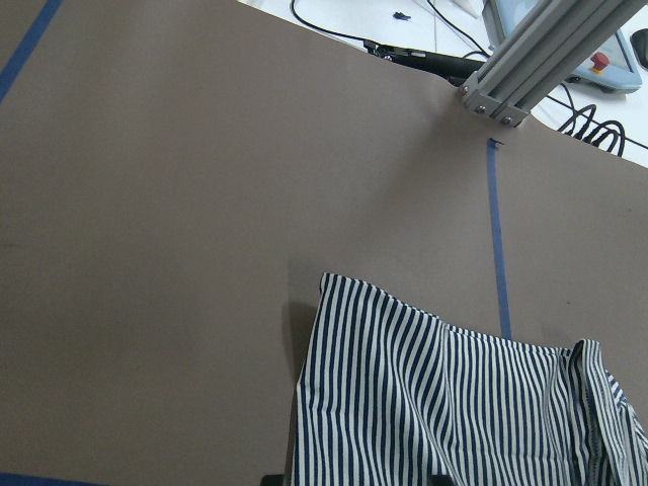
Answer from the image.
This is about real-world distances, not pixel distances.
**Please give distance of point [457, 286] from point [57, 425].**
Approx. 28.9 centimeters

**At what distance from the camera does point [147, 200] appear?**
Approx. 31.5 centimeters

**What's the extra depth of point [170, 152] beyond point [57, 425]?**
Approx. 9.5 centimeters

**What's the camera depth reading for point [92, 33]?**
Approx. 35.8 centimeters

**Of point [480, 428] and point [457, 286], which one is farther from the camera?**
Point [457, 286]

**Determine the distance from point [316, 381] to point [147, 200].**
Approx. 16.4 centimeters

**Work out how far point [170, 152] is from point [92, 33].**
Approx. 11.7 centimeters

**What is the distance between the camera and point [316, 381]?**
Approx. 30.4 centimeters

